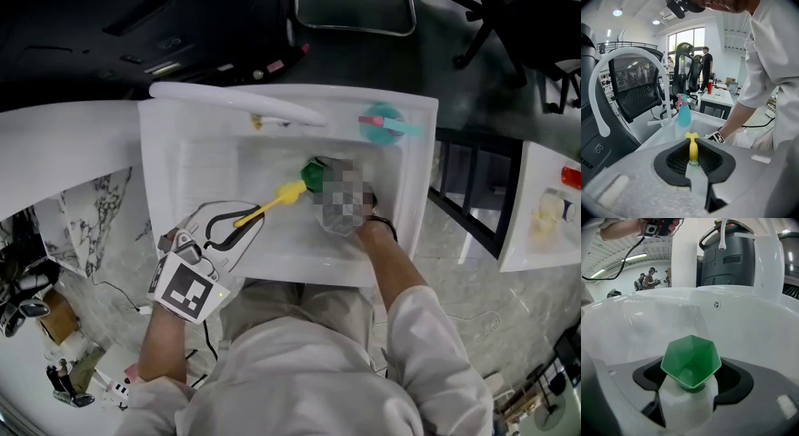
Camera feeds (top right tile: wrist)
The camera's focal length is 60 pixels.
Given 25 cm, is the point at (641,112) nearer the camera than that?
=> nope
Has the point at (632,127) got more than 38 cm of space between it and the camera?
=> yep
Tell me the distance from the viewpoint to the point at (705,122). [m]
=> 0.415 m or so.
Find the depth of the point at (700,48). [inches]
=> Estimated at 130.4 in.
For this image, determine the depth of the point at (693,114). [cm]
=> Somewhere near 47.7 cm.
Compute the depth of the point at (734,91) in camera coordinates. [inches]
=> Estimated at 133.5 in.
